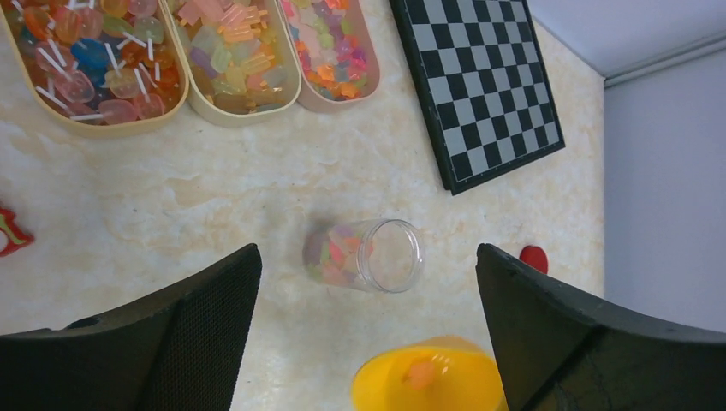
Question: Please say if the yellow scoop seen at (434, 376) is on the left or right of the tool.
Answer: Confirmed: right.

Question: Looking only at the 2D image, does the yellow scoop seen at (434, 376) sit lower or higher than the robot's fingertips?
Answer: The yellow scoop seen at (434, 376) is lower in the 2D image.

